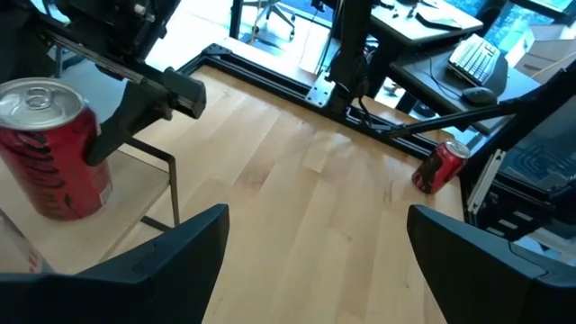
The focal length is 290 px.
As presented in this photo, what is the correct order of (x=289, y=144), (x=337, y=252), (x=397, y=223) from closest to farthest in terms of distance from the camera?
(x=337, y=252) → (x=397, y=223) → (x=289, y=144)

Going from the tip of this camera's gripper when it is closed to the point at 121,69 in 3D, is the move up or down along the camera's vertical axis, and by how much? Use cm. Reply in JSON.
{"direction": "up", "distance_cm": 9.8}

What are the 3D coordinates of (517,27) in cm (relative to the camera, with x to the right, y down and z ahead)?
(231.4, -140.8, 294.6)

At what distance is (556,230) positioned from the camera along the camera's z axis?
1204mm

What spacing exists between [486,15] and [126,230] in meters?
2.74

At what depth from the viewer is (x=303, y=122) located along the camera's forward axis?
0.71 m

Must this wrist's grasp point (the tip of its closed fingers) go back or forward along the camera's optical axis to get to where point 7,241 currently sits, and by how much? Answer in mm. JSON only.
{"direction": "forward", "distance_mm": 50}

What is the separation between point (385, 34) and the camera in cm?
90.2

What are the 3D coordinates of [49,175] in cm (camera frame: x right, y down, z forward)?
(-19.0, 0.9, 22.7)

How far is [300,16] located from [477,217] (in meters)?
3.10

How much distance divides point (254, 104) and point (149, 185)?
0.42 metres

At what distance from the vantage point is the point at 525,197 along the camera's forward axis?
0.71 meters

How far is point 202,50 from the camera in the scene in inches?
30.35

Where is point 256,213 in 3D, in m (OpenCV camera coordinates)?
(-0.059, 0.085, 0.510)

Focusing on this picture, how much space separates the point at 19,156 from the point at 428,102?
0.93 meters

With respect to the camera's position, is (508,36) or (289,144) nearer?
(289,144)

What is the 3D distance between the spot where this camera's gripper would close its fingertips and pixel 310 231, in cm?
41.8

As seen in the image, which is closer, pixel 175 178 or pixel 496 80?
pixel 175 178

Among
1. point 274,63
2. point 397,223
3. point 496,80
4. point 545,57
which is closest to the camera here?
point 397,223

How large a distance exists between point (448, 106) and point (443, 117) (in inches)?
8.52

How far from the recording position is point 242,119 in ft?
2.16

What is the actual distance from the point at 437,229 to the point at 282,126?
604 mm

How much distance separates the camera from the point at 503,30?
302.3 cm

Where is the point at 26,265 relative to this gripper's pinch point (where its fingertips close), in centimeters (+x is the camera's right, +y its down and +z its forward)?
(-17.1, 4.2, 6.6)

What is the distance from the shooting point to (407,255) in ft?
1.76

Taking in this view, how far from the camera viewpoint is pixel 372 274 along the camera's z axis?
0.49 m
